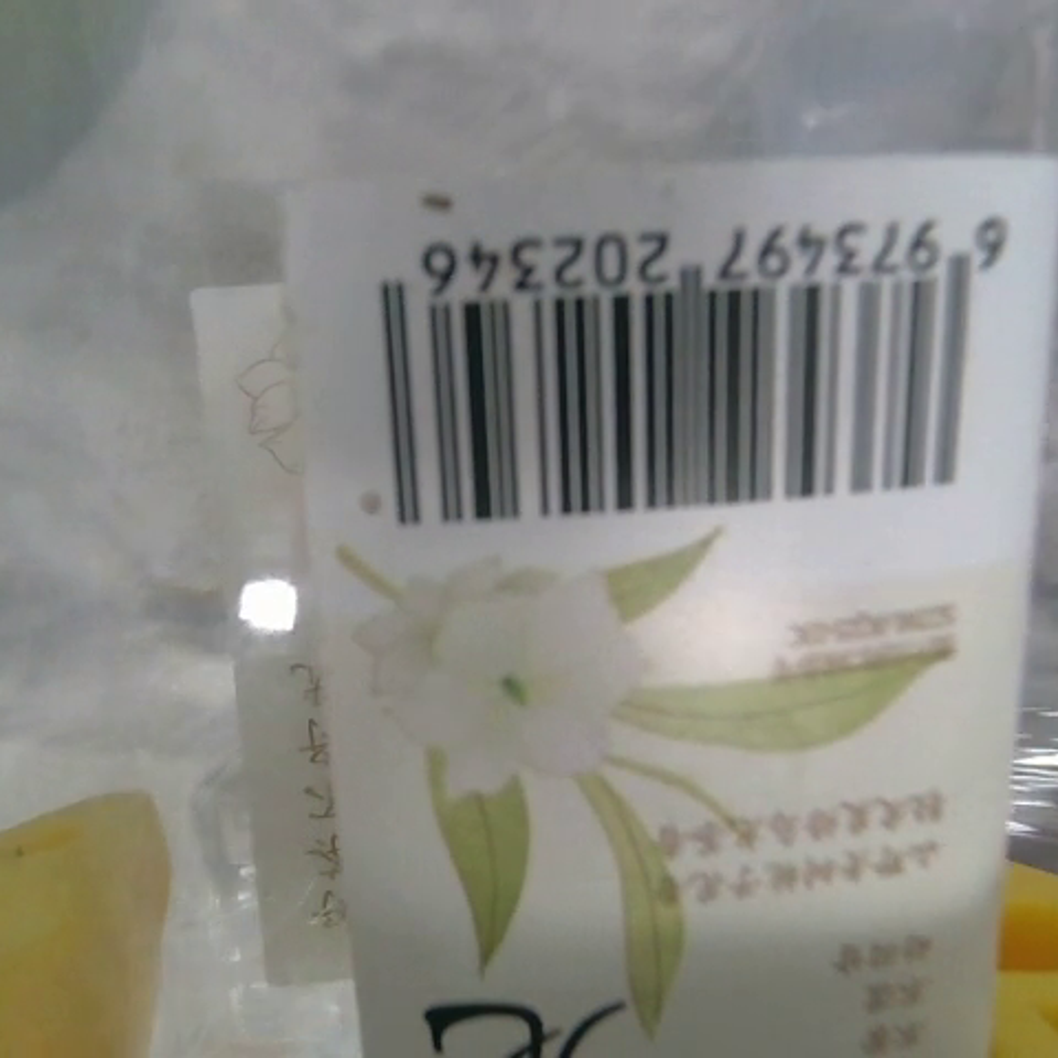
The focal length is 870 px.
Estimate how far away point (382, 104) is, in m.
0.261
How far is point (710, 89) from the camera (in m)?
0.265
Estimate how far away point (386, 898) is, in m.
0.052
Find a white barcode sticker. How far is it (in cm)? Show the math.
Position in the image: (673, 450)
Endpoints: (318, 607), (1023, 607)
Apparent size = 1023 - 318 = 705 px
Real size ≈ 4.4 cm
Distance from the camera = focal length × real size / apparent size = 870 × 4.4 / 705 = 5.4 cm
